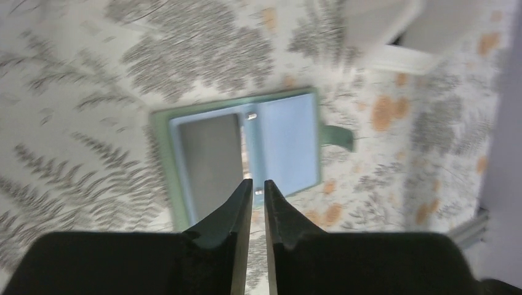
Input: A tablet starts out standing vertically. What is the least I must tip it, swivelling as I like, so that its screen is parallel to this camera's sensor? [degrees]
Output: 57 deg
